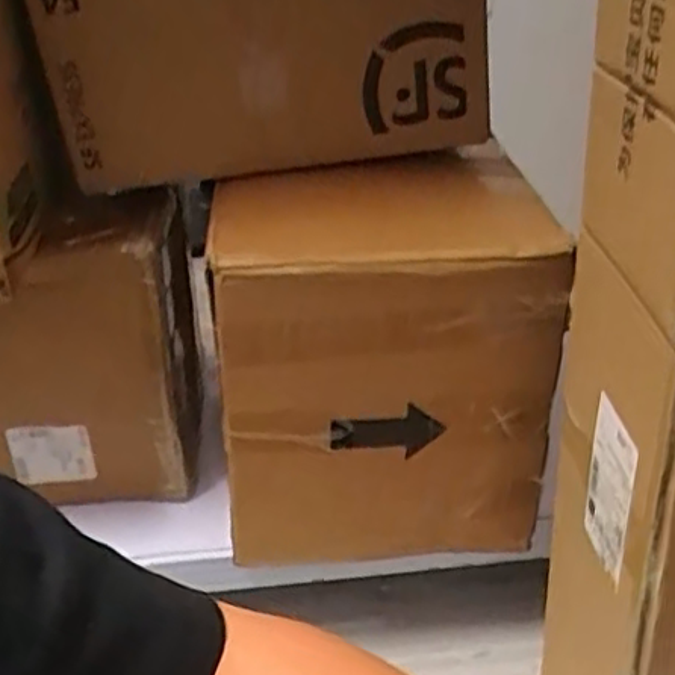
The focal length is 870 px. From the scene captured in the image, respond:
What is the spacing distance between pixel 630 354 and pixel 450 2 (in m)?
0.374

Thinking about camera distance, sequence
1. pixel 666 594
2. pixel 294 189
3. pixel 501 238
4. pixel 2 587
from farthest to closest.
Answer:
pixel 294 189
pixel 501 238
pixel 666 594
pixel 2 587

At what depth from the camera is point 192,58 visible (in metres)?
0.887

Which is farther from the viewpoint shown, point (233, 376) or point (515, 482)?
point (515, 482)

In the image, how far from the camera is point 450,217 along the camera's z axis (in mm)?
729

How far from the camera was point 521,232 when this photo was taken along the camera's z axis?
72.9 cm

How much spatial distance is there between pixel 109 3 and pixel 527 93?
45.0 cm

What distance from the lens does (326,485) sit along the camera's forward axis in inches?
33.09

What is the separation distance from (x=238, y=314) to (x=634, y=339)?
320 mm

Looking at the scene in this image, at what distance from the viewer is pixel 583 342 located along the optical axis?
2.067ft

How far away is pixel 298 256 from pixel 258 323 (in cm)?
6.4

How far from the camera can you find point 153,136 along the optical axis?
3.200 feet

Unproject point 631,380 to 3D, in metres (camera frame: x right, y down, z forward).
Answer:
(0.197, 0.029, 0.569)

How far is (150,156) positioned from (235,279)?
1.130 feet

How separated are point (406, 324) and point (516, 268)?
10.3 cm

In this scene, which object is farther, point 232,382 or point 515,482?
point 515,482

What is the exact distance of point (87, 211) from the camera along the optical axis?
805 millimetres

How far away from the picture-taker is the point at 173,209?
2.988ft

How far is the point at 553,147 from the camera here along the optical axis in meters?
1.008

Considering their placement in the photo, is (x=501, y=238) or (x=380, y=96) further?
(x=380, y=96)

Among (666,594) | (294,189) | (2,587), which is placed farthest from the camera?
(294,189)

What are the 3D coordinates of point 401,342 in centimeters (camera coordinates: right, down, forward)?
(5.5, 0.5, 73.8)

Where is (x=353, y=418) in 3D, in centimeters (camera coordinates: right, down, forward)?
(1.4, 7.2, 77.0)
